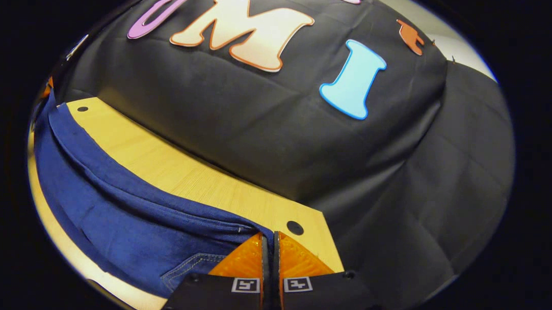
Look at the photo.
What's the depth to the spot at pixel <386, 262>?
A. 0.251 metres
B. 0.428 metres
B

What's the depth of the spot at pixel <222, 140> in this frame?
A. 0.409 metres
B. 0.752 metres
A

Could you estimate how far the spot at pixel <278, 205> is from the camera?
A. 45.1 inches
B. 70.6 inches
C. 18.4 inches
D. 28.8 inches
C

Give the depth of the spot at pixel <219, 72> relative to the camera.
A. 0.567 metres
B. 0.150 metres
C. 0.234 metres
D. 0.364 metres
D

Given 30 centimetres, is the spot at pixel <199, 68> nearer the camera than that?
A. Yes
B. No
B

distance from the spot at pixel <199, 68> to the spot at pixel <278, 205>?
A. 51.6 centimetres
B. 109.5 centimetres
A

